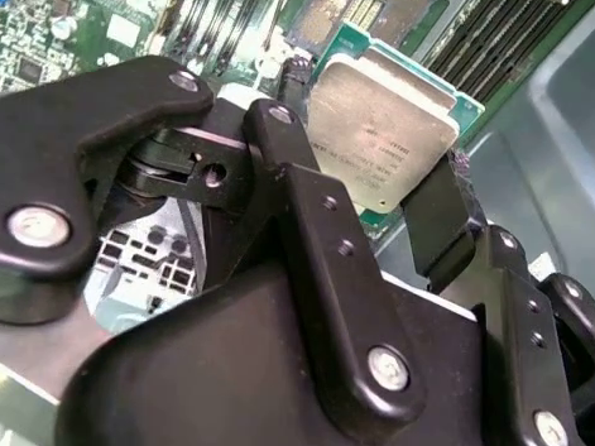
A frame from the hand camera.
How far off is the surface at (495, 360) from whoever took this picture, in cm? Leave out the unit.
8.4
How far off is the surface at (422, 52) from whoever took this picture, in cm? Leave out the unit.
24.5
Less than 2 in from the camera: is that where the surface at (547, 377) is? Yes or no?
No
